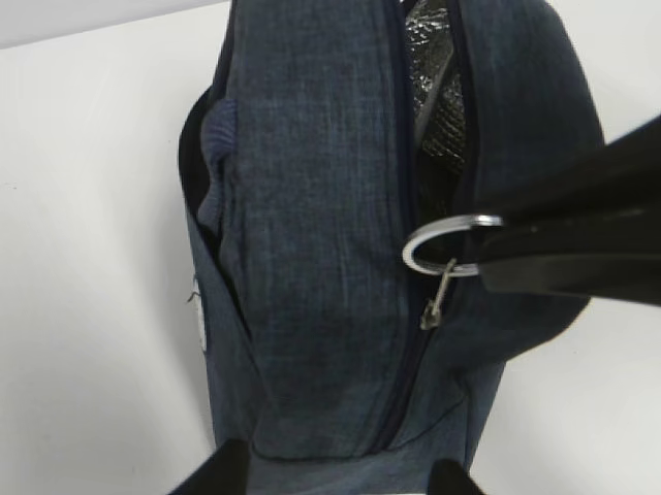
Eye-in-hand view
Query: Estimate how far the spot at (601, 350) lies from the spot at (104, 54) in the physical scene.
a: 0.30 m
b: 0.42 m
Result: b
Query: Can you see whether the spot at (227, 186) or the spot at (601, 350) is farther from the camera?
a: the spot at (601, 350)
b: the spot at (227, 186)
Result: a
Query: is the spot at (28, 51) further away than 0.2 m from cam
a: No
b: Yes
Result: b
Query: If you measured straight from the spot at (357, 48) to the spot at (365, 195) with a ruler, what would you get?
a: 0.06 m
b: 0.04 m
Result: b
Query: What distance separates the spot at (381, 42) from the spot at (28, 51)?
a: 0.24 m
b: 0.15 m
c: 0.38 m
d: 0.60 m
Result: c
Query: Is the spot at (104, 54) further away from the camera than the spot at (357, 48)?
a: Yes
b: No
Result: a
Query: How far does the camera sit from the spot at (381, 42)?
a: 0.04 m
b: 0.13 m
c: 0.06 m
d: 0.09 m
Result: b
Query: What's the distance to the spot at (365, 195) from the camera position?
a: 0.06 m
b: 0.26 m
c: 0.12 m
Result: c
